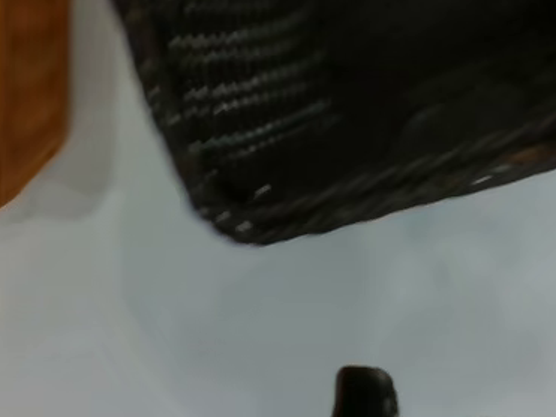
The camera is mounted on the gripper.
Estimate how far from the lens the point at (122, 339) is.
0.537 metres

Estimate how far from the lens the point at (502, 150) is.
0.306 metres

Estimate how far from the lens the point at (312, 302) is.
0.467 metres

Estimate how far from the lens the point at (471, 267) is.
0.421 metres

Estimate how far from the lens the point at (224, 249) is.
0.490 metres

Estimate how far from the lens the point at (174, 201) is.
0.501 metres

